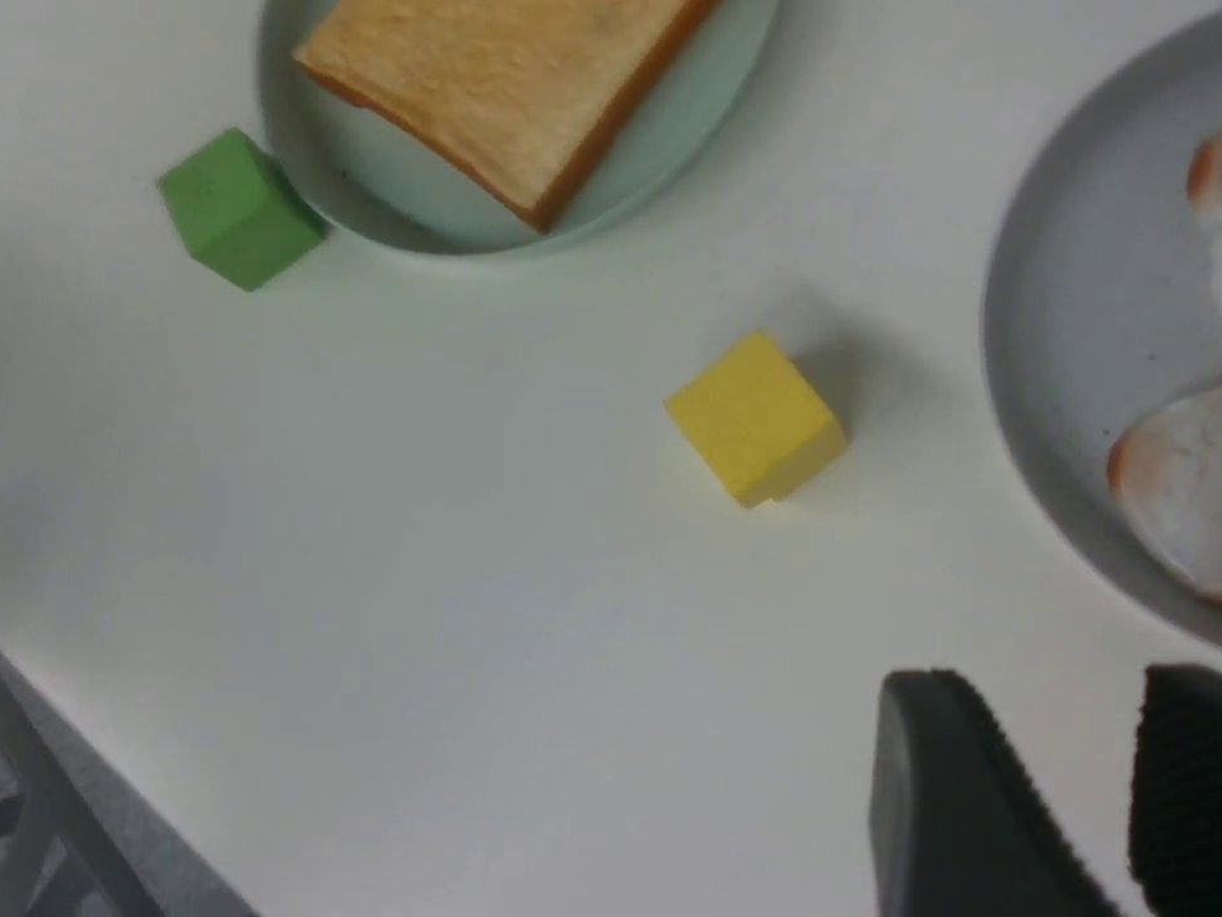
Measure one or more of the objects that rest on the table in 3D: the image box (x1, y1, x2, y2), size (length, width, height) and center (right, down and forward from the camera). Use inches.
- yellow cube: [666, 331, 846, 508]; [1.5, 1.3, 1.4]; [1.7, -0.3, 12.9] in
- green cube: [158, 129, 326, 290]; [1.5, 1.4, 1.4]; [-4.9, -3.3, 15.7] in

